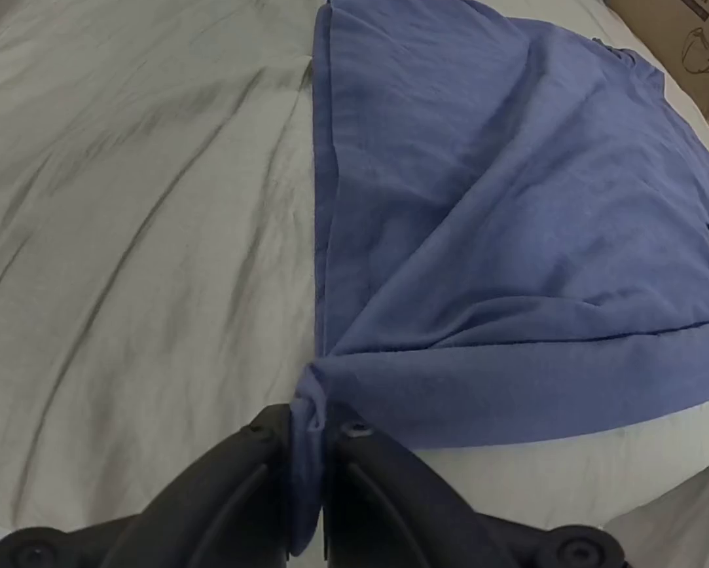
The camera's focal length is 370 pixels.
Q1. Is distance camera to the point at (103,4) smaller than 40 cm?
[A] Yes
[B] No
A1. A

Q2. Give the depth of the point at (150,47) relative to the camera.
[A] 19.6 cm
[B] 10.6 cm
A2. A

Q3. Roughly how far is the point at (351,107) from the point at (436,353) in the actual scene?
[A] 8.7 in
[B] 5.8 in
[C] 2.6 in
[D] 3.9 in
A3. B

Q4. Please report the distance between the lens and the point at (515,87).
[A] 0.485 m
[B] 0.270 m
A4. B

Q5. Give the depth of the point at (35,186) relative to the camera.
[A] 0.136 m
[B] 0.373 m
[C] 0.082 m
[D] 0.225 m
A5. A

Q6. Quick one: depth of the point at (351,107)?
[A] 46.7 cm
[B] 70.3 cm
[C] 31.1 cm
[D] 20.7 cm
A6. D

